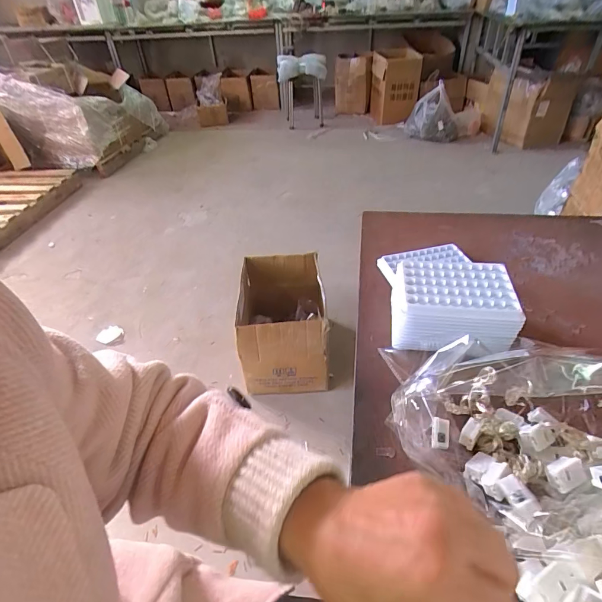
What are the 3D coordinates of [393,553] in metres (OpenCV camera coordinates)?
(0.047, 0.128, 0.195)

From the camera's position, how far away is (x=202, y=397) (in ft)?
1.044

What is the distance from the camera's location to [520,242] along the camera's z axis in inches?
24.65

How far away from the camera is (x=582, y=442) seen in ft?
1.080

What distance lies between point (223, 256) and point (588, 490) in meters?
1.762

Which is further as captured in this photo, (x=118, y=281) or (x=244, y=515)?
(x=118, y=281)

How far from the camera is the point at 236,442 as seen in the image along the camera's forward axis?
0.273 m

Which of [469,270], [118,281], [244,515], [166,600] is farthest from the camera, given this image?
[118,281]

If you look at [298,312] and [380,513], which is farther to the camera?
[298,312]

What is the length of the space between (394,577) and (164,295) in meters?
1.689

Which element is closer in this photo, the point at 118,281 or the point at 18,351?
the point at 18,351

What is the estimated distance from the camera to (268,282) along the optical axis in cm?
143.8

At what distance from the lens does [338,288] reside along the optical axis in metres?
1.966

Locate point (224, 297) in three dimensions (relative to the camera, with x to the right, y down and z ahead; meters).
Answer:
(-0.313, -0.016, 1.576)

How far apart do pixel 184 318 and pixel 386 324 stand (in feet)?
4.213

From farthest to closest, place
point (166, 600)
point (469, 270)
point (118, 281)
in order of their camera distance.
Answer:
point (118, 281) > point (469, 270) > point (166, 600)

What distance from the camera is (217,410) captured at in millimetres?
305

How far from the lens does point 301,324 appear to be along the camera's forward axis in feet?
3.607

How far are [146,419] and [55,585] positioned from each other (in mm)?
129

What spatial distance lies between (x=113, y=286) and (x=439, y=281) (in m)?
1.702

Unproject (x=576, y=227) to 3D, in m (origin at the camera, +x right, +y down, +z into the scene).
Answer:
(0.465, -0.124, 0.647)

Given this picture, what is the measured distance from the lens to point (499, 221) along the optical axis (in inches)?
27.71

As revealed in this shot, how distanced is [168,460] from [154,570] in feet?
0.606
